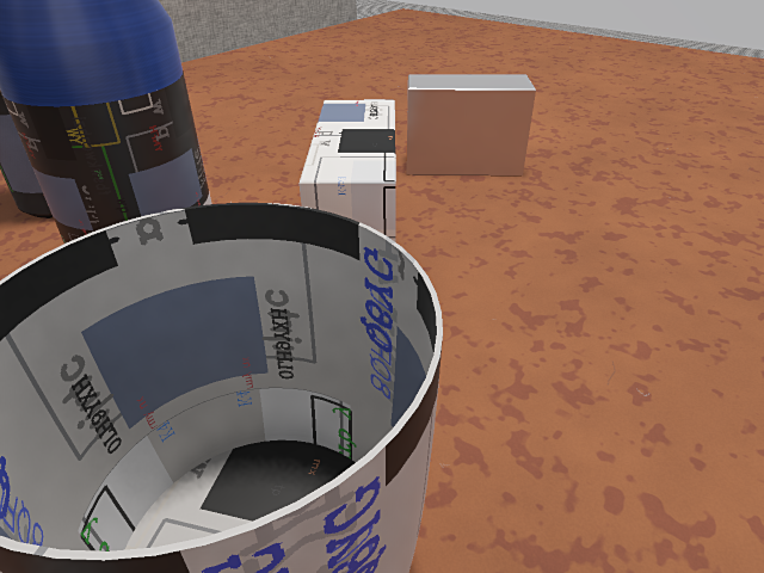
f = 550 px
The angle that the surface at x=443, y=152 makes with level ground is 90°.
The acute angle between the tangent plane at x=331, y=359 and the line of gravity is 3°.
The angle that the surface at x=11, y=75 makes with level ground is 90°.
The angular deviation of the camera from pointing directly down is 54°.
